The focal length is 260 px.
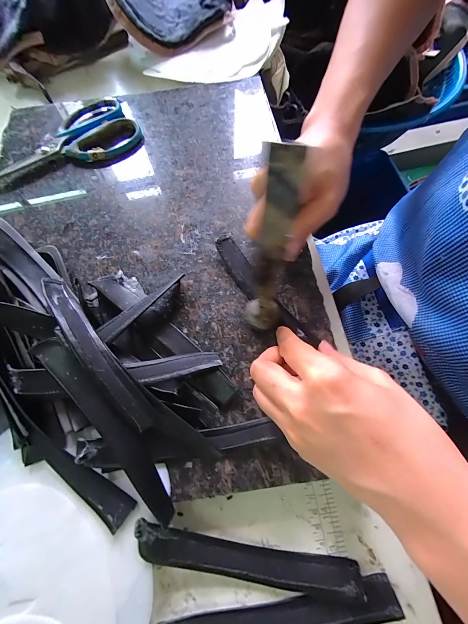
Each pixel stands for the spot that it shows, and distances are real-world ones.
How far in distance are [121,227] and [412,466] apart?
0.32 metres

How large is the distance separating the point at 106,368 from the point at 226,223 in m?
0.19

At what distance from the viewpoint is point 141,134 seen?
345 millimetres

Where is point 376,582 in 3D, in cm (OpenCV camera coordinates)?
(10.4, 19.7, 19.3)

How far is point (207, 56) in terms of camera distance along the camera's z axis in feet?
1.25

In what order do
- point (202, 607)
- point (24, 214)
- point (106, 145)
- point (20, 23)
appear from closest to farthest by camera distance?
1. point (202, 607)
2. point (24, 214)
3. point (106, 145)
4. point (20, 23)

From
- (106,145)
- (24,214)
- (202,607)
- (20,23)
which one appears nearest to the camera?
(202,607)

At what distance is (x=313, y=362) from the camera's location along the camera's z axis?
16.2 cm

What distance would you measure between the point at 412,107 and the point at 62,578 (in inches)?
33.44

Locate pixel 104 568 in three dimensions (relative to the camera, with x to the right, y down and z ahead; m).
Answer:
(-0.092, 0.183, 0.188)

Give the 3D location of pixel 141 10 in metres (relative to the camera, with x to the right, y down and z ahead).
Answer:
(-0.133, -0.433, 0.379)

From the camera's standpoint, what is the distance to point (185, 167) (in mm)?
322

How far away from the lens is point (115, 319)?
23.1 centimetres

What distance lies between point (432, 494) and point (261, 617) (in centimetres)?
16.4

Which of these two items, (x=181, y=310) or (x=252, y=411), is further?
(x=181, y=310)

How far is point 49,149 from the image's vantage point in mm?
329

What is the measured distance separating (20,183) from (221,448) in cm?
38.2

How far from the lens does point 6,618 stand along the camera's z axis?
0.598 feet

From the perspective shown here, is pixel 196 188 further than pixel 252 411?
Yes

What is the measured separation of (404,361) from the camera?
29.4 centimetres

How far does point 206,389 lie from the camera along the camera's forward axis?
0.23 meters

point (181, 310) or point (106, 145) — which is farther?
point (106, 145)

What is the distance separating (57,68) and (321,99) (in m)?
0.46
